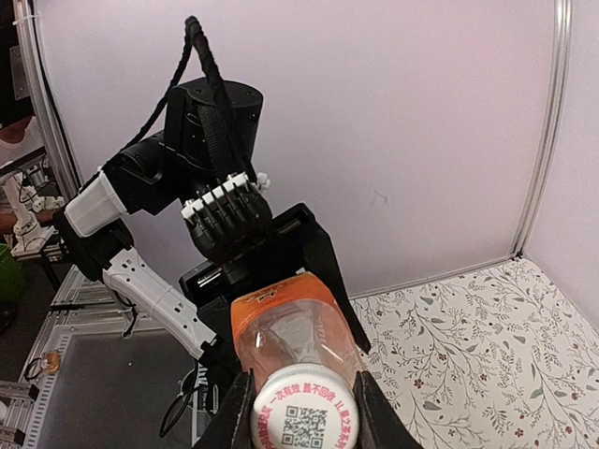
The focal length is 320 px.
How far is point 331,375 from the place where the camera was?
0.249ft

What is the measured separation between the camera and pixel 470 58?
48.6 cm

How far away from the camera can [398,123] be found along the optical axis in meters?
0.538

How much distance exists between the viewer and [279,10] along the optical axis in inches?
16.03

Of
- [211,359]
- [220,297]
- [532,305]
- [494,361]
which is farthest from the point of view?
[532,305]

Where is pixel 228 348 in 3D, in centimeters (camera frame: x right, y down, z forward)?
(-10.0, 17.4, 41.3)

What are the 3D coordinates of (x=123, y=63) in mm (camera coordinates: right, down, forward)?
(-277, -249, 400)

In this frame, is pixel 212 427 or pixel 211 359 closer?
pixel 212 427

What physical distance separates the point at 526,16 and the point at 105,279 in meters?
0.913

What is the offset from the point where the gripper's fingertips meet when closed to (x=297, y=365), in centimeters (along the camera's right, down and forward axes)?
(-0.2, -1.5, -1.4)

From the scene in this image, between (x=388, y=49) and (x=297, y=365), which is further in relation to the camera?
(x=388, y=49)

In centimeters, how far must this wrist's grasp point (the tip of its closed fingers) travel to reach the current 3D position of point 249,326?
4.1

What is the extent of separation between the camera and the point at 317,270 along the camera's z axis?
0.191 metres

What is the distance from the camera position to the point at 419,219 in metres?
0.660

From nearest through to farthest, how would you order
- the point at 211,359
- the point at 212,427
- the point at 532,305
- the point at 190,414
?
the point at 212,427 < the point at 211,359 < the point at 190,414 < the point at 532,305

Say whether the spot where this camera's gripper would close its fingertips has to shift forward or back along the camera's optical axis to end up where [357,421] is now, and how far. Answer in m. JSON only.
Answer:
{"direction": "back", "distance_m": 0.022}

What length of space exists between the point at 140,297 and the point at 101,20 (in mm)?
431

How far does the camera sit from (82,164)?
1.535 ft

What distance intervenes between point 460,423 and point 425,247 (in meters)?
0.405

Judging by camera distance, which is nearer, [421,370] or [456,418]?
[456,418]

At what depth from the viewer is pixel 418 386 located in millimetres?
475

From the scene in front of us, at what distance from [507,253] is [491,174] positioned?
298 mm

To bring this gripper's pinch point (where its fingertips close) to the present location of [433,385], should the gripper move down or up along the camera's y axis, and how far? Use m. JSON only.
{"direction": "down", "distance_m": 0.230}

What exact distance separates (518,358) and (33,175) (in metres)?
1.140

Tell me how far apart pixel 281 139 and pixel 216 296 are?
376 mm

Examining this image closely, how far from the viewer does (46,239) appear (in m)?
0.902

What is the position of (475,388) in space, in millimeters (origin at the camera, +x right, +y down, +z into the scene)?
(307, 290, 449)
